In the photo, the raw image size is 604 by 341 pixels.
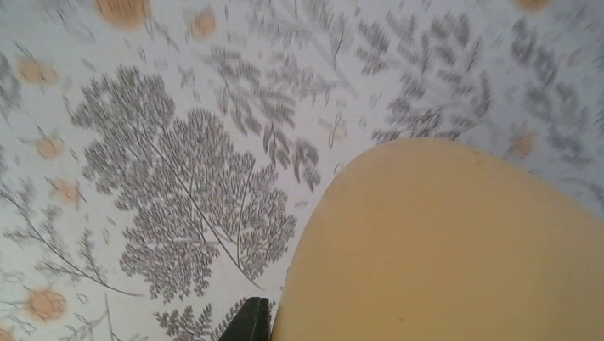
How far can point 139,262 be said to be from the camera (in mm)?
212

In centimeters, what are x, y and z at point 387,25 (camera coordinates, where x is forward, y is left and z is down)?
(24.1, -5.5, -9.3)

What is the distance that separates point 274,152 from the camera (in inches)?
8.92

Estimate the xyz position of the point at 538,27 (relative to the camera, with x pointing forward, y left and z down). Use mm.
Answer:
(255, -158, -96)

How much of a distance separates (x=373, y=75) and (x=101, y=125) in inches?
6.72

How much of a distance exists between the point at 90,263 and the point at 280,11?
193 millimetres

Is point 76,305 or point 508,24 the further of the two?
point 508,24

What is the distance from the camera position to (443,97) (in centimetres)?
24.3

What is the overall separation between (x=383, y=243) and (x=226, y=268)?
16.0 cm

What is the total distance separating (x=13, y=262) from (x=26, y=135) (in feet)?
0.25

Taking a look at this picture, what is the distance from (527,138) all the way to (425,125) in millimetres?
72

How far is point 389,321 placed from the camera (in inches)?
2.50

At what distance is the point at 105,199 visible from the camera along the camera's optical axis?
0.694 feet

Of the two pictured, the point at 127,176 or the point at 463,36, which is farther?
the point at 463,36

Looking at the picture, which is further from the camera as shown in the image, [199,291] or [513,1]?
[513,1]

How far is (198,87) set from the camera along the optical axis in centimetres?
22.3

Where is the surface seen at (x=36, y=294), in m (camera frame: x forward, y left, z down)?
(0.203, 0.157, 0.073)

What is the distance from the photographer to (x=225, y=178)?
0.727ft

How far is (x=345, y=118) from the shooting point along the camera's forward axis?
234 millimetres

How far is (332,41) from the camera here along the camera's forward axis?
0.24 meters

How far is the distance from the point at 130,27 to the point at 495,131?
0.791 feet
